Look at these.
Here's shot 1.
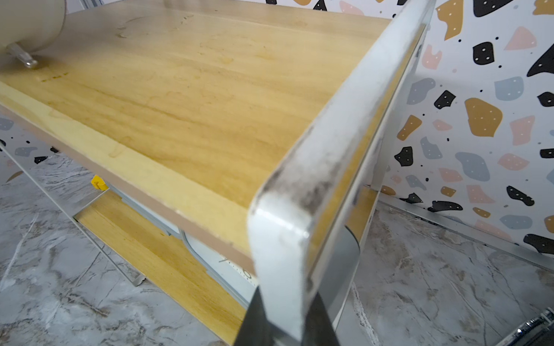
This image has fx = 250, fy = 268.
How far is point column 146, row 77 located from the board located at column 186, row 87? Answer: Around 2.7 cm
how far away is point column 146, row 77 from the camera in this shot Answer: Around 13.4 cm
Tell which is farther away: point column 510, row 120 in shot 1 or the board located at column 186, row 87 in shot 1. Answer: Point column 510, row 120 in shot 1
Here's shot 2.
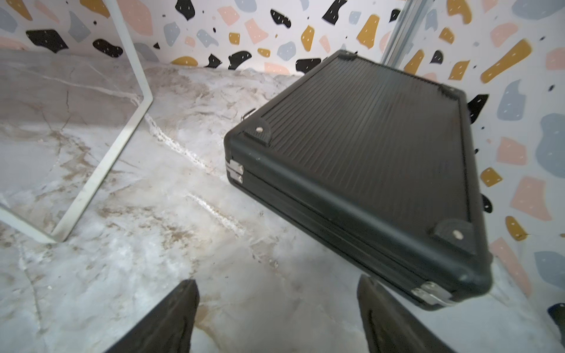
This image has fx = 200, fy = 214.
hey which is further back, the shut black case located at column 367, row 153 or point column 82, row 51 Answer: Point column 82, row 51
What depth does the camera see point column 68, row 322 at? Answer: Around 12.6 cm
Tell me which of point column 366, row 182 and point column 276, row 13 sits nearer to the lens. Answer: Point column 366, row 182
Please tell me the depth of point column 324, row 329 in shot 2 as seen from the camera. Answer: Around 13.8 cm
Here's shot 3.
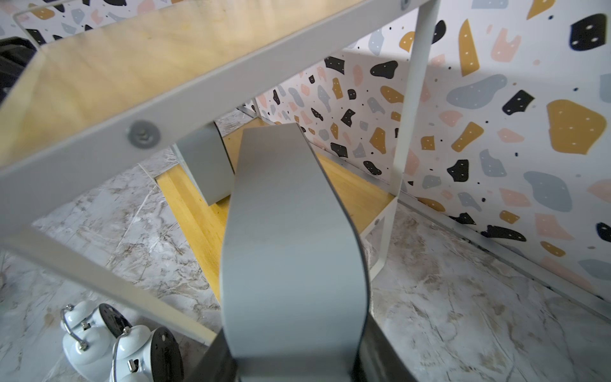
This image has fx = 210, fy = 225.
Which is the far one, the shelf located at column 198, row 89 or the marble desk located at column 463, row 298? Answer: The marble desk
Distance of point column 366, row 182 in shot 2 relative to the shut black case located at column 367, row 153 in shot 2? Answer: Around 3.3 cm
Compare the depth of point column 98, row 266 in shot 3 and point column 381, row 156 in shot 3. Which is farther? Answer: Point column 381, row 156 in shot 3
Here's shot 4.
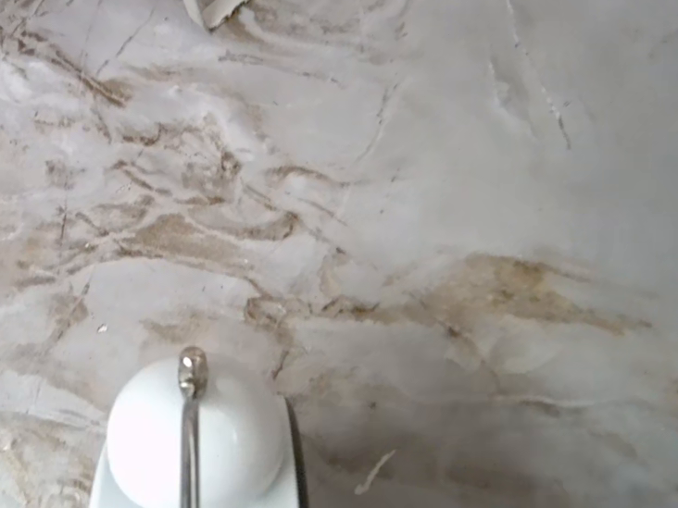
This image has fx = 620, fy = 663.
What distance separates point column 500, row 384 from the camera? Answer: Around 21.3 cm
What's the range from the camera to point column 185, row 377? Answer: Around 11.6 cm
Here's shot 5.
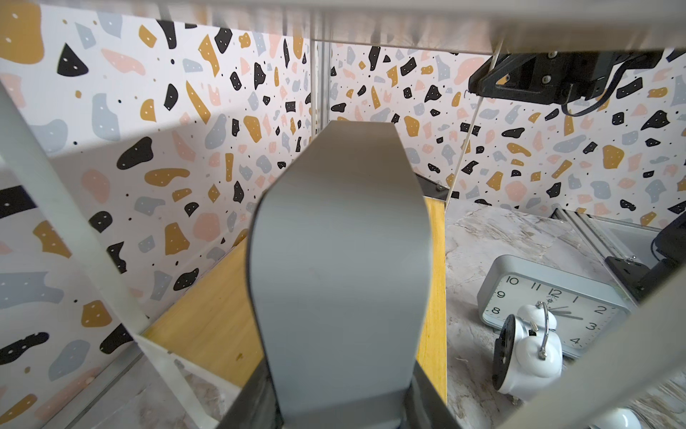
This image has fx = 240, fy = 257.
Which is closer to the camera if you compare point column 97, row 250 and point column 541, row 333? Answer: Point column 97, row 250
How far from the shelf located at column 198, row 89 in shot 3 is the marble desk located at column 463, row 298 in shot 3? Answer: Around 39.3 cm
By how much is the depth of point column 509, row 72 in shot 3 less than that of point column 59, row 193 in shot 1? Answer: 30.1 cm
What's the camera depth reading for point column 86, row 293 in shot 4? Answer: Around 23.3 cm
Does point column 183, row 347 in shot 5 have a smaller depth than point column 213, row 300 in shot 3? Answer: Yes
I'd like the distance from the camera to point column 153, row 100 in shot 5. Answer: Around 29.6 cm
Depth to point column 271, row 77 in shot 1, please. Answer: Around 12.7 cm
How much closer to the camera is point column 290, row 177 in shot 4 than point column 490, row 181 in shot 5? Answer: 46.7 cm
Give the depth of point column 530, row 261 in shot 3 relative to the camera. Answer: Around 33.5 cm
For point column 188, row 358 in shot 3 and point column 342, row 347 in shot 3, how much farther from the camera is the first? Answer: Around 24.7 cm
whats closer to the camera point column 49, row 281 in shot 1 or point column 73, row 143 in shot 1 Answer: Point column 73, row 143 in shot 1
